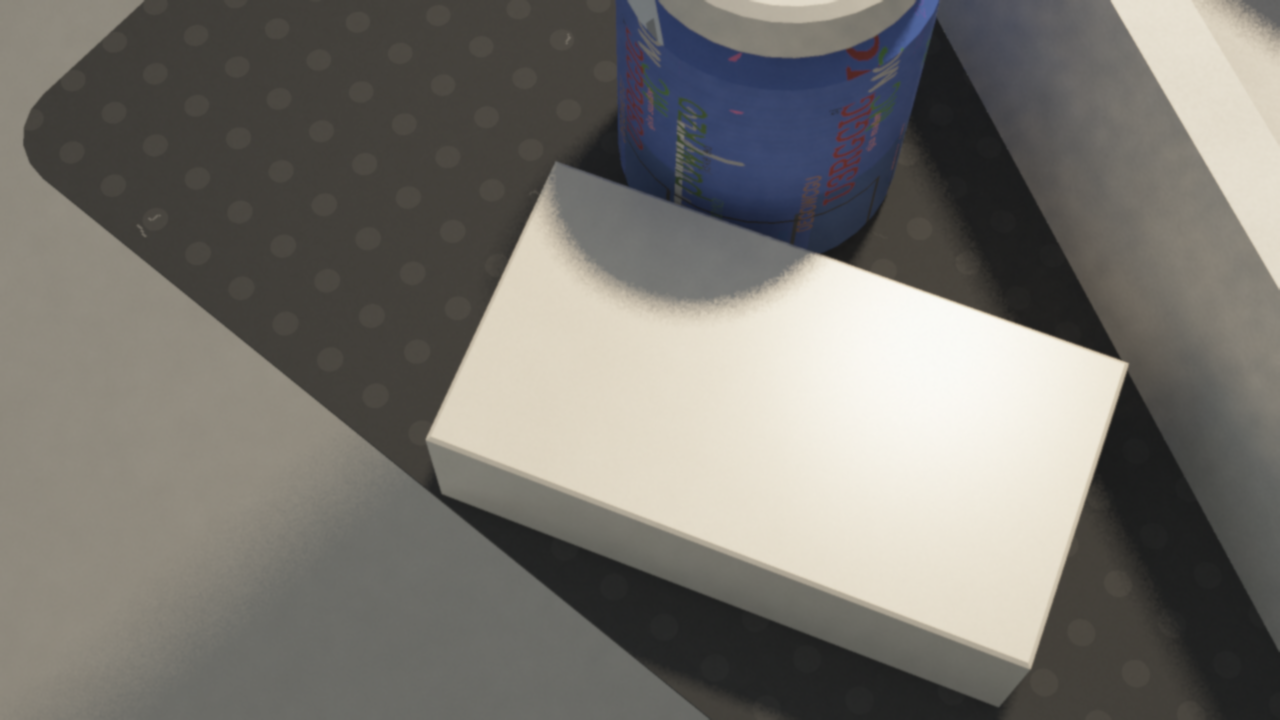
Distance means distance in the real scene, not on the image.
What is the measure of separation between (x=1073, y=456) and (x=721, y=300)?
73mm

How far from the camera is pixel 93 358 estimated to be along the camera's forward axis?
1.358m

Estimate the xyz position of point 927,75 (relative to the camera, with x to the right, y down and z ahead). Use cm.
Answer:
(6.4, -6.4, 42.2)

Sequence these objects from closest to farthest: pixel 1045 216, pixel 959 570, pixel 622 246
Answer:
pixel 959 570, pixel 622 246, pixel 1045 216

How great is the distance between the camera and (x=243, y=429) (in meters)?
1.338

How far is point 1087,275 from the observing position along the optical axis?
0.397m

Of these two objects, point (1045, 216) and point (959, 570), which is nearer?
point (959, 570)

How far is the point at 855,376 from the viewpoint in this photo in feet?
1.175

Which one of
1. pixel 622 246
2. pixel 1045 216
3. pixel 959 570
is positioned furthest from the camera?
pixel 1045 216

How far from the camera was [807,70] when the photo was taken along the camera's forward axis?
0.330 m

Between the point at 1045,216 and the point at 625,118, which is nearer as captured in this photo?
the point at 625,118

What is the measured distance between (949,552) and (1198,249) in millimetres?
71

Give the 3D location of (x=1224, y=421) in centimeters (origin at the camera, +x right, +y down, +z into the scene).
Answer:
(11.1, 1.2, 35.9)

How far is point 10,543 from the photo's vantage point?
1306mm

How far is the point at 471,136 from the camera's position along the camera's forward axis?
0.416m

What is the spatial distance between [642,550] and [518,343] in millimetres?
47

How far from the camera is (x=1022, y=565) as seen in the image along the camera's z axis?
34.4cm

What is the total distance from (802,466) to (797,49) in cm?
7.8

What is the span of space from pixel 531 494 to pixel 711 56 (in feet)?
0.296

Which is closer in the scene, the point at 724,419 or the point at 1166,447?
the point at 724,419

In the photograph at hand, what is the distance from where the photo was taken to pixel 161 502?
1.317 meters

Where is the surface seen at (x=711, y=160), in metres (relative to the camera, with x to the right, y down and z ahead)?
(0.014, -0.038, 0.360)
